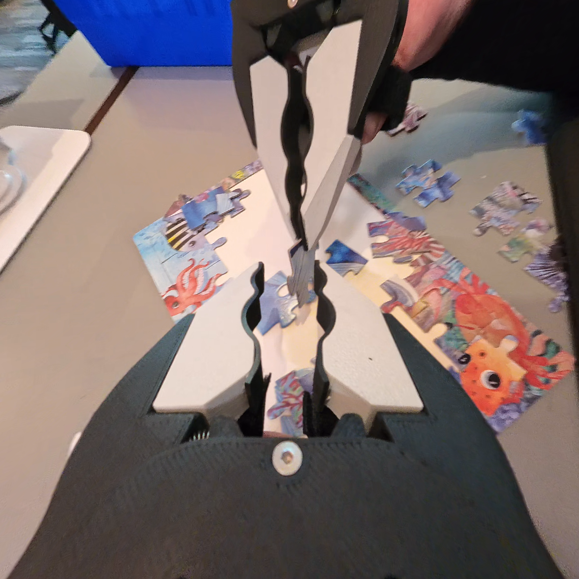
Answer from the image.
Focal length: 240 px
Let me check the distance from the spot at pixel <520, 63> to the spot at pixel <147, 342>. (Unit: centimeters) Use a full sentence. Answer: A straight line from the spot at pixel <520, 63> to the spot at pixel <147, 342> would be 36cm long.
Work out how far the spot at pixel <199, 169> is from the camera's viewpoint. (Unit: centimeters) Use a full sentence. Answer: Measured from the camera, the spot at pixel <199, 169> is 27cm away.
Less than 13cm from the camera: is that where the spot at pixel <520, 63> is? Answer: no
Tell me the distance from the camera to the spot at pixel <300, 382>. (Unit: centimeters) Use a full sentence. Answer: The image puts the spot at pixel <300, 382> at a depth of 18cm.
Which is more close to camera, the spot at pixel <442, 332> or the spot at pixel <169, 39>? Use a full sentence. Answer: In the depth comparison of the spot at pixel <442, 332> and the spot at pixel <169, 39>, the closer one is the spot at pixel <442, 332>.
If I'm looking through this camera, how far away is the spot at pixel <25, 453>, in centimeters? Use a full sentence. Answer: Relative to the camera, the spot at pixel <25, 453> sits at a depth of 18cm.
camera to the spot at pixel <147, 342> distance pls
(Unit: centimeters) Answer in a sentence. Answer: The distance between the camera and the spot at pixel <147, 342> comes out to 20cm.
